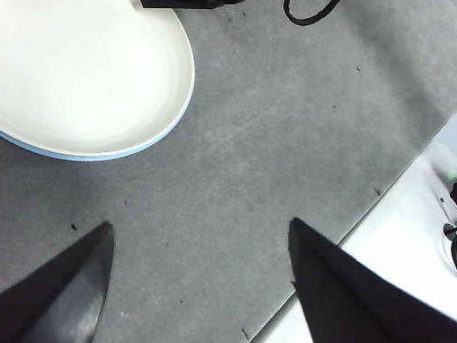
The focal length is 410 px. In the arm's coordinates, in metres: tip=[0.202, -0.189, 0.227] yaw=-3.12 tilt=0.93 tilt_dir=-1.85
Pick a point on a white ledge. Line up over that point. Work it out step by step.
White ledge: pixel (412, 250)
Where the gripper would land: (97, 310)
Gap right in the image ≈ 0.327 m
Gap up in the image ≈ 0.071 m
Image right, in the arm's axes = (cos(yaw), sin(yaw)) = (cos(-3.12), sin(-3.12)) = (-1.000, -0.022)
Image up, in the arm's axes = (-sin(yaw), cos(yaw)) = (0.022, -1.000)
Move = gap right × image right + gap up × image up = 0.327 × (-1.000, -0.022) + 0.071 × (0.022, -1.000) = (-0.325, -0.078) m
Goal = tip + move = (0.202, -0.189) + (-0.325, -0.078) = (-0.123, -0.267) m
Distance to move = √((-0.325)² + (-0.078)²) = 0.334 m
Lined up to begin with (within 0.02 m)? 0.334 ≥ 0.02, so no
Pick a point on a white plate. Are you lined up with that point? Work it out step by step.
White plate: pixel (56, 43)
Where the gripper would land: (97, 310)
Gap right in the image ≈ -0.064 m
Gap up in the image ≈ 0.203 m
Image right, in the arm's axes = (cos(yaw), sin(yaw)) = (cos(-3.12), sin(-3.12)) = (-1.000, -0.022)
Image up, in the arm's axes = (-sin(yaw), cos(yaw)) = (0.022, -1.000)
Move = gap right × image right + gap up × image up = -0.064 × (-1.000, -0.022) + 0.203 × (0.022, -1.000) = (0.068, -0.202) m
Goal = tip + move = (0.202, -0.189) + (0.068, -0.202) = (0.270, -0.391) m
Distance to move = √(0.068² + (-0.202)²) = 0.213 m
Lined up (within 0.02 m)? 0.213 ≥ 0.02, so no
